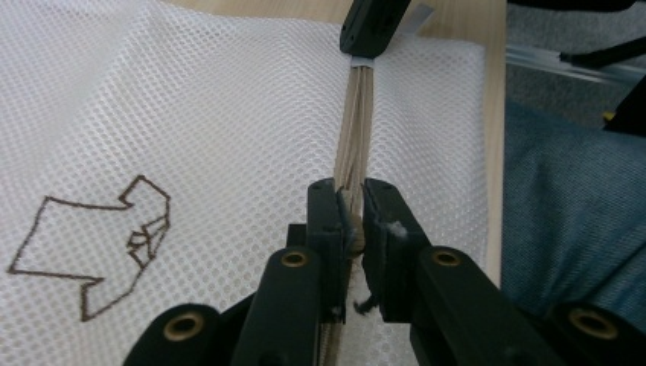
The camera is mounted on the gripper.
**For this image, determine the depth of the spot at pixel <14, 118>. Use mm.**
172

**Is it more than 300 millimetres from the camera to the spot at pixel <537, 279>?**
No.

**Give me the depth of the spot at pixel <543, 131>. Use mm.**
238

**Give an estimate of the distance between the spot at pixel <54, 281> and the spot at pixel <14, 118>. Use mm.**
97

